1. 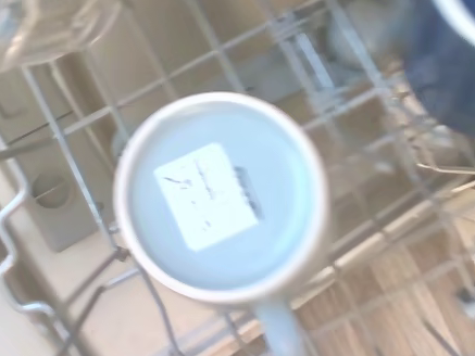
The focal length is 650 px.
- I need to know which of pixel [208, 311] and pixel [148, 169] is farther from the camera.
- Pixel [208, 311].
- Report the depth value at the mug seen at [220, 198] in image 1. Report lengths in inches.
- 9.5 inches.
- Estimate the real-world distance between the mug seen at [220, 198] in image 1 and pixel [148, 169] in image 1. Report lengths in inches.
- 1.2 inches.
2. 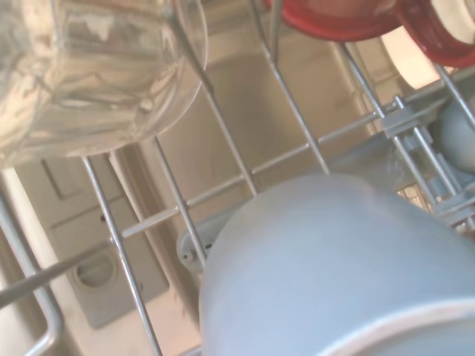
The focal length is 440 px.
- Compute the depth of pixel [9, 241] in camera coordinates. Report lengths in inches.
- 15.7 inches.
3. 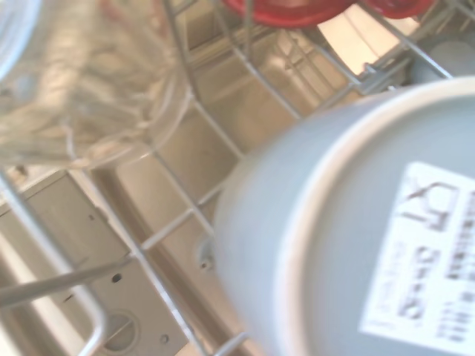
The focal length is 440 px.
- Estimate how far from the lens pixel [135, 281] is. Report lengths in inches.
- 16.4 inches.
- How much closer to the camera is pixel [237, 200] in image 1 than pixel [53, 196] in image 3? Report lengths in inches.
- 7.1 inches.
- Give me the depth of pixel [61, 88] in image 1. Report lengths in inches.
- 22.8 inches.
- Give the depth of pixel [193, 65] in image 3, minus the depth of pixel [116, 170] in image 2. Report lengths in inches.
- 4.1 inches.
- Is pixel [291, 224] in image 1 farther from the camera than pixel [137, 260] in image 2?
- Nope.
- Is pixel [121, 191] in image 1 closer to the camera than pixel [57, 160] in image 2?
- Yep.
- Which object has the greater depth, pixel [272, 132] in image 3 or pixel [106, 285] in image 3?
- Pixel [272, 132] in image 3.
